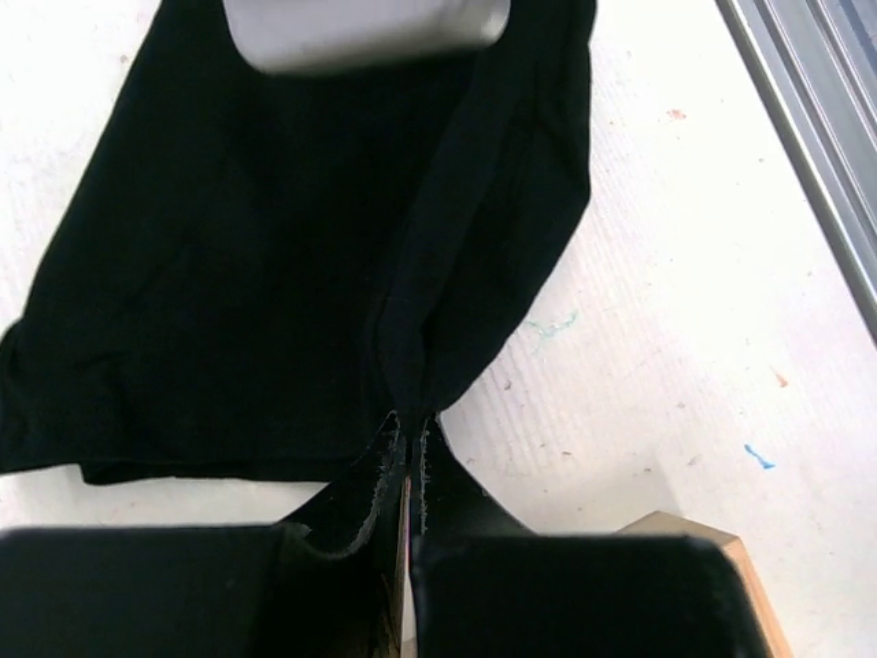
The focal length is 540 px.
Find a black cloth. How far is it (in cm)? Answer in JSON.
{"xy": [288, 261], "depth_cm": 20.2}
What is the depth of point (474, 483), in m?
0.10
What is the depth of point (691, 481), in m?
0.22
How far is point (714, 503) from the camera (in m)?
0.22
